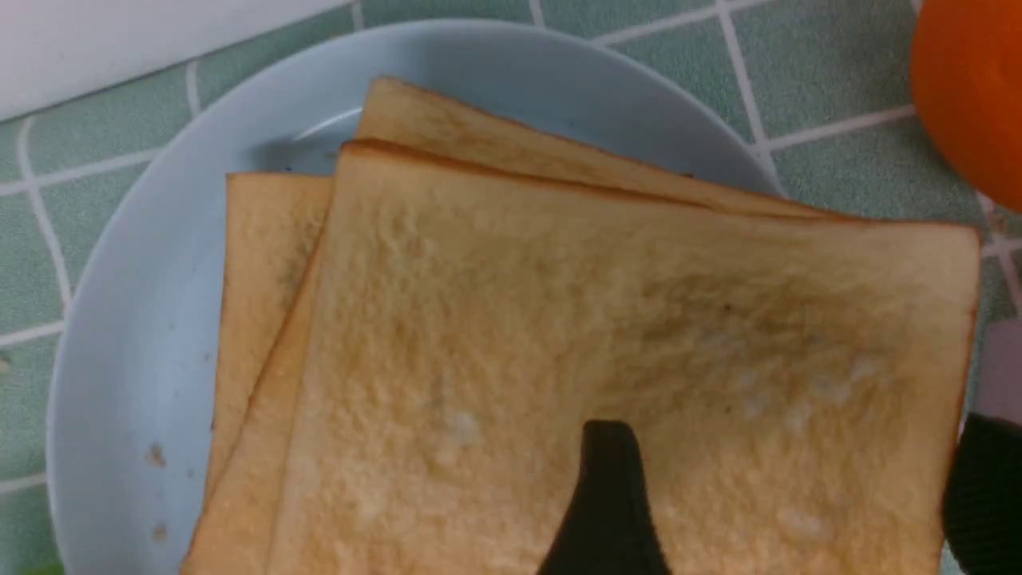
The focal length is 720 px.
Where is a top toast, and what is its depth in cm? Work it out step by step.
Position in the image: (559, 303)
Opposite edges: (308, 355), (952, 448)
Span in pixels = sqrt((952 - 308)^2 + (448 - 355)^2) = 651 px
True span ≈ 11.8 cm
Depth = focal length * true span / span in pixels = 720 * 11.8 / 651 = 13.1 cm
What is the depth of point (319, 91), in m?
0.208
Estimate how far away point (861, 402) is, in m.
0.123
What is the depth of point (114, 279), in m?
0.198
